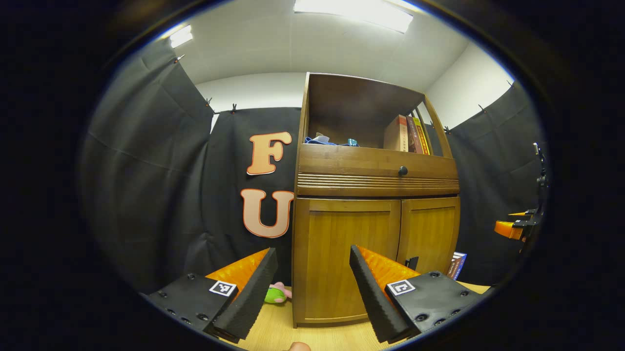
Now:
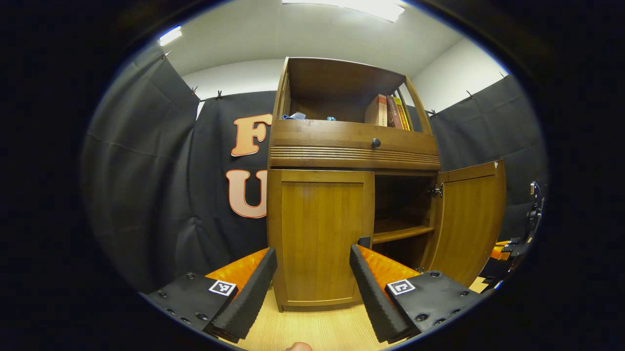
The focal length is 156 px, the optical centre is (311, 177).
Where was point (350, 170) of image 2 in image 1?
[378, 199]
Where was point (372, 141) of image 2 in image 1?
[399, 169]
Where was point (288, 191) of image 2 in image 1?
[316, 221]
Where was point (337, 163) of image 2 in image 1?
[365, 192]
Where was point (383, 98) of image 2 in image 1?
[403, 118]
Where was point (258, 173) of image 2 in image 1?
[274, 194]
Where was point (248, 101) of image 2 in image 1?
[264, 116]
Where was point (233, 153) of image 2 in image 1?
[249, 171]
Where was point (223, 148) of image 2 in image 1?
[238, 165]
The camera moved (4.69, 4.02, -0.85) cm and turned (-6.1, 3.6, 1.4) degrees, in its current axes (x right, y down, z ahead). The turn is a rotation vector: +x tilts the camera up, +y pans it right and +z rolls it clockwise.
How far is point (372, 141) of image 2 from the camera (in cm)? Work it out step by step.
In image 1: (399, 169)
Lens distortion: too large to triangulate
Depth by eye ≈ 39.6 cm
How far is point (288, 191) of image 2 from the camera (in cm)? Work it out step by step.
In image 1: (316, 221)
Lens distortion: too large to triangulate
Depth by eye ≈ 37.4 cm
